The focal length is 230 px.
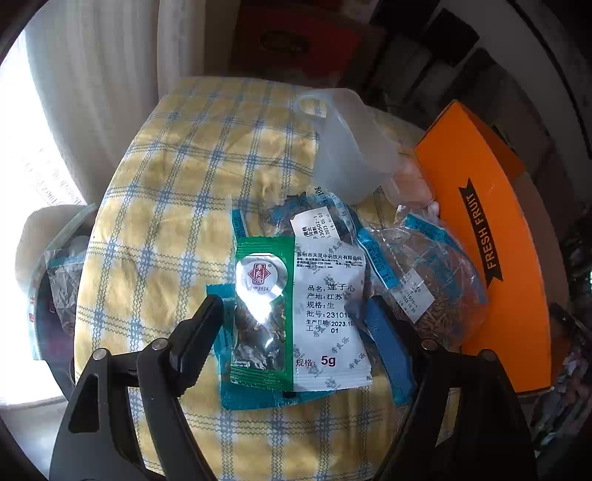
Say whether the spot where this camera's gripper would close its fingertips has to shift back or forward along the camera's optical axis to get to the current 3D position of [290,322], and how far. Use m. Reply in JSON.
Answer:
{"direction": "back", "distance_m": 0.023}

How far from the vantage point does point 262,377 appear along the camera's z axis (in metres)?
0.099

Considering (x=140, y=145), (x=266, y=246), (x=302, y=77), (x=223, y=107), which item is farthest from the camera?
(x=302, y=77)

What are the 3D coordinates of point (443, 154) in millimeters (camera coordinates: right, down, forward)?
(164, -93, 200)

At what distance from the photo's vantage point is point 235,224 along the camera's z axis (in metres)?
0.146

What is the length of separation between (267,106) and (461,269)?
0.753 feet

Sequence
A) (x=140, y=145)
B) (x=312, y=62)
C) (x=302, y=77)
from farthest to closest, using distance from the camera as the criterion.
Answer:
(x=302, y=77), (x=312, y=62), (x=140, y=145)

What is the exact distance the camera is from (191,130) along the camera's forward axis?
0.563 feet

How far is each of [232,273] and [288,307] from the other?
44mm

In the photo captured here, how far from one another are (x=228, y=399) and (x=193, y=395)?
2.1 centimetres

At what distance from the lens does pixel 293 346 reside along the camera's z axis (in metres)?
0.103

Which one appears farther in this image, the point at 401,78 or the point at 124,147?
the point at 401,78

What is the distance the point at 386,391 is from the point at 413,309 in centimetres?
6.0

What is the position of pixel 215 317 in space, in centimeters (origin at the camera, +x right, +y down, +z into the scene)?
(-3.5, 3.5, 9.4)

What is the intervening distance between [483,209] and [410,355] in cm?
16.3

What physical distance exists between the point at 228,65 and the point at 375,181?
42.9 centimetres

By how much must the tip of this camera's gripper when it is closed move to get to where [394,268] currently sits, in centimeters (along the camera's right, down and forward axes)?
(6.3, -1.6, 0.3)

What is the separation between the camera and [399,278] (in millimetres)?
134

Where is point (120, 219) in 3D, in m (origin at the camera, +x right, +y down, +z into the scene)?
(-0.120, -0.013, 0.125)

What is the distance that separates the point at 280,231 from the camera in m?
0.142

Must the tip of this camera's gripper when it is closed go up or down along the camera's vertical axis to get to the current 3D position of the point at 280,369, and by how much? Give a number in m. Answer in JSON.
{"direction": "down", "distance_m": 0.030}

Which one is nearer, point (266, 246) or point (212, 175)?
point (266, 246)

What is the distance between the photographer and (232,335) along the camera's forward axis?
0.373ft

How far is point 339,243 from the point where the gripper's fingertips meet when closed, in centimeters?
4.2

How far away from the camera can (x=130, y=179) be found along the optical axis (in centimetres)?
13.9

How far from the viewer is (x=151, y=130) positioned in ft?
0.535

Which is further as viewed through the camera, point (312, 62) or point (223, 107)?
point (312, 62)
